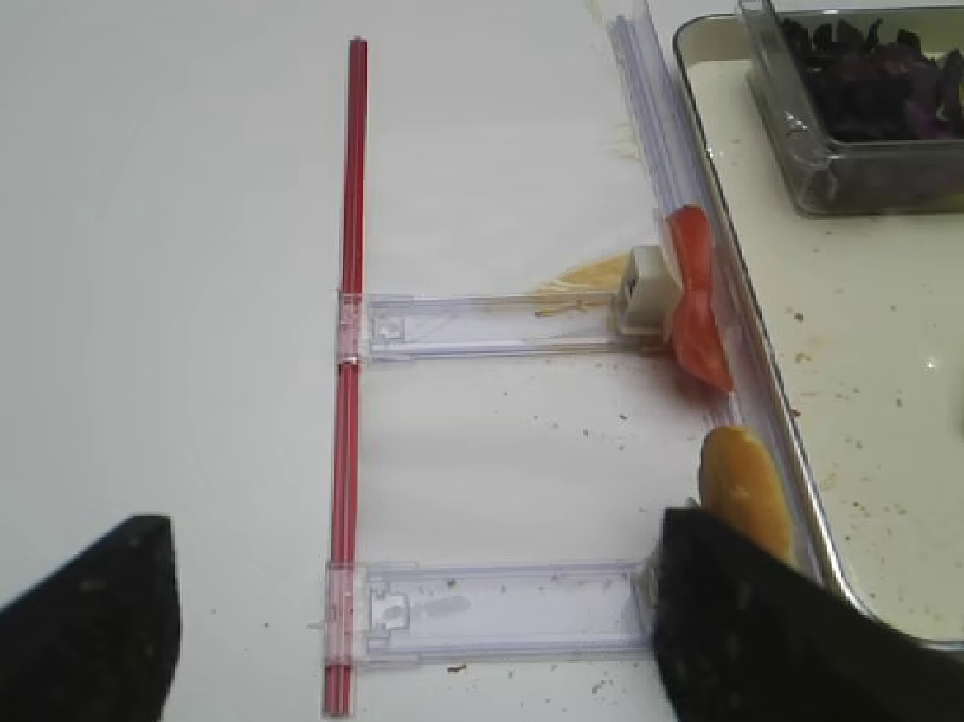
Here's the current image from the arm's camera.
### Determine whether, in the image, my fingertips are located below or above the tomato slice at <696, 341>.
below

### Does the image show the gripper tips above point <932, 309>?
no

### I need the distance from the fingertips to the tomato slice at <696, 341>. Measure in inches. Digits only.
10.5

